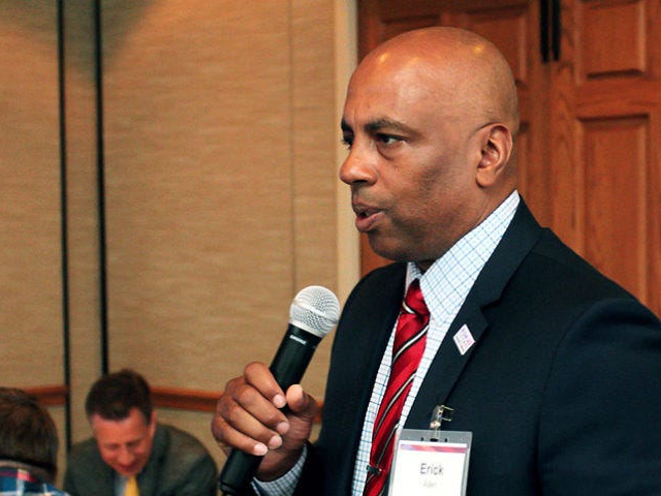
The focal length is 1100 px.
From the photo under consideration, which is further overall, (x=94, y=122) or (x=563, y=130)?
(x=94, y=122)

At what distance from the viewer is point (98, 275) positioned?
5697mm

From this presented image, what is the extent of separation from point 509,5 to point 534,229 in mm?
2790

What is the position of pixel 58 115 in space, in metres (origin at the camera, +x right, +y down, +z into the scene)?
(-1.36, -0.67, 5.57)

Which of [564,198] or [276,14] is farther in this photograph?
[276,14]

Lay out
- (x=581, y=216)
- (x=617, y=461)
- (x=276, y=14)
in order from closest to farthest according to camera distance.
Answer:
(x=617, y=461) < (x=581, y=216) < (x=276, y=14)

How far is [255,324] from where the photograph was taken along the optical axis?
198 inches

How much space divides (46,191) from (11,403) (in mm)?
3103

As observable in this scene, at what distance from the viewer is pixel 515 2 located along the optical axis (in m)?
4.09

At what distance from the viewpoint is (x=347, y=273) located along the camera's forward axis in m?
4.63

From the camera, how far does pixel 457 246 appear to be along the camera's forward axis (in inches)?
57.6

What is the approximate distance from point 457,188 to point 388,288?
12.8 inches

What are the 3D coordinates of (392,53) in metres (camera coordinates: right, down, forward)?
(0.08, -0.25, 1.41)

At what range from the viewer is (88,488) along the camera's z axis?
3714 millimetres

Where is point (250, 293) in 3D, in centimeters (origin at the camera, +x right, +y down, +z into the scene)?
(-37, 21, 505)

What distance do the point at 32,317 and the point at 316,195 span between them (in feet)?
5.55

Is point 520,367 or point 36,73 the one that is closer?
point 520,367

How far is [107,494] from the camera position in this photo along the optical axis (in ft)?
12.2

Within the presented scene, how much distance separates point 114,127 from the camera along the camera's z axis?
18.3 feet

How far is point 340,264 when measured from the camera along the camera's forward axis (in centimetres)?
466

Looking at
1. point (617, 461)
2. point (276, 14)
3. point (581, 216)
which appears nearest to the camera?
point (617, 461)

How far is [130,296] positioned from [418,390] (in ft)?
14.1

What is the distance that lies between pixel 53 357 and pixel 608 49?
3177 mm
